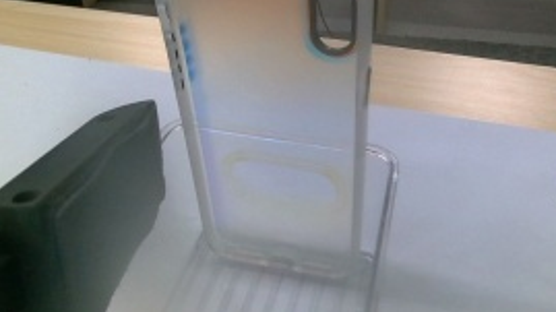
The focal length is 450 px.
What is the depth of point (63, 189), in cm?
6.2
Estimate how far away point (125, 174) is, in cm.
7.7
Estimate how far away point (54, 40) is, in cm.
42.6
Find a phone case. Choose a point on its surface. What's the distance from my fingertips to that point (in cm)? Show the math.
Where the fingertips would meet: pixel (357, 118), depth ≈ 11.2 cm
Phone case: pixel (271, 87), depth ≈ 16.7 cm
Ahead = object depth - fingertip depth = 16.7 - 11.2 = 5.5 cm
Right of the fingertips ≈ -2.7 cm
Down from the fingertips ≈ -0.8 cm
Distance = sqrt(ahead^2 + right^2 + down^2) = sqrt(5.5^2 + (-2.7)^2 + (-0.8)^2) = 6.2 cm
